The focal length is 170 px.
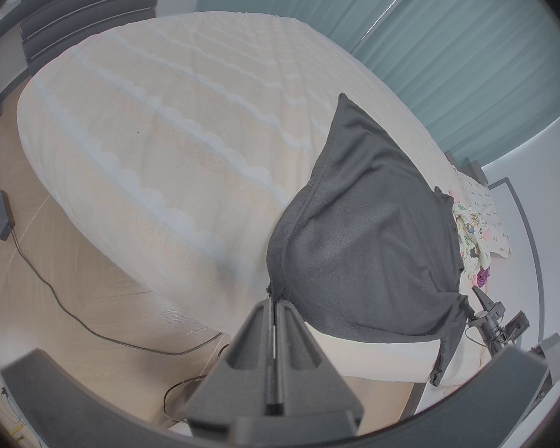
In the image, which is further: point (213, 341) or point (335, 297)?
point (213, 341)

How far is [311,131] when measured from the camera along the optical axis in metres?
0.211

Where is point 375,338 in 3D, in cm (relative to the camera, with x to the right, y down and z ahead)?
(10.8, 13.0, 15.8)

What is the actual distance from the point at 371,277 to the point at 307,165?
5.66 inches

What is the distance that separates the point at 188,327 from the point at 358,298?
480 millimetres

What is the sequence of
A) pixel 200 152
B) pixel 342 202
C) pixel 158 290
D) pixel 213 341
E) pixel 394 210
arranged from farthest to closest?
pixel 213 341 → pixel 394 210 → pixel 342 202 → pixel 200 152 → pixel 158 290

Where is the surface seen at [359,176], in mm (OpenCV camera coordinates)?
(114, -67, 226)

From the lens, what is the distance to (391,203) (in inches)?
9.63

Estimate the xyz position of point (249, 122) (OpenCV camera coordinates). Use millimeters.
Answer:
(-34, -113, 170)

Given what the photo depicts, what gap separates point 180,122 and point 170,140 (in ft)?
0.082

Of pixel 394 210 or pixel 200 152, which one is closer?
pixel 200 152

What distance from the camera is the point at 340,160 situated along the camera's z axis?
215 millimetres

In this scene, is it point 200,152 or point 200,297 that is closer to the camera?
point 200,297

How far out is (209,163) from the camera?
0.138m

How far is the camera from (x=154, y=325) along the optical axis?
36.6 centimetres

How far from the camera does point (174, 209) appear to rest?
0.116 metres

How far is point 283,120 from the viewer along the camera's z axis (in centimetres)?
19.4

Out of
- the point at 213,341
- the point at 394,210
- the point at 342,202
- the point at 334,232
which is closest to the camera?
the point at 334,232

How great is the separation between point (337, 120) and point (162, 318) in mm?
632

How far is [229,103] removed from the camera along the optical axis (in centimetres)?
16.7

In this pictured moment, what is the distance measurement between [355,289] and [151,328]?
1.735 feet

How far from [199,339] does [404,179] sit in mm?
668

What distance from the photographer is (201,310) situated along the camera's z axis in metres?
0.115
